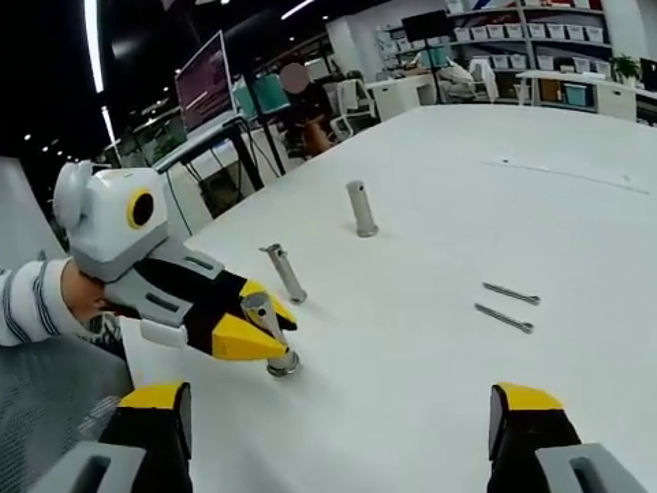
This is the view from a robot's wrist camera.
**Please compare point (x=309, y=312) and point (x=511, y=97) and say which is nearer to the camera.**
point (x=309, y=312)

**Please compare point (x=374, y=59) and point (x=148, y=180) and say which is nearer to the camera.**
point (x=148, y=180)

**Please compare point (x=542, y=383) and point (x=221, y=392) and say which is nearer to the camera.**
point (x=542, y=383)

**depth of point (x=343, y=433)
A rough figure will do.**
around 0.16m

